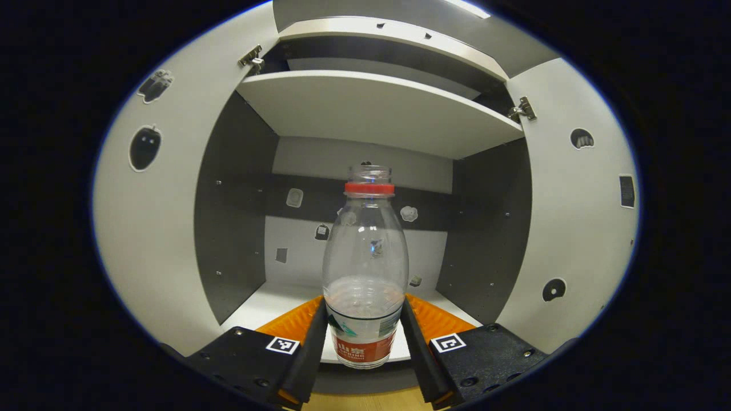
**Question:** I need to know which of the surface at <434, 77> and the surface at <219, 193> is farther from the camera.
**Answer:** The surface at <434, 77>.

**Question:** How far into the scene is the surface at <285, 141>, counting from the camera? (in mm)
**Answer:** 414 mm.

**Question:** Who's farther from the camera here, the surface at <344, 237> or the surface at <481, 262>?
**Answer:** The surface at <481, 262>.

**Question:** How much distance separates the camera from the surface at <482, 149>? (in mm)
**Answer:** 342 mm.

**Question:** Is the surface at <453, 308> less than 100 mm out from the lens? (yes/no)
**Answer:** No.

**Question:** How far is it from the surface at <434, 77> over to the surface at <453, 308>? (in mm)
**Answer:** 623 mm.

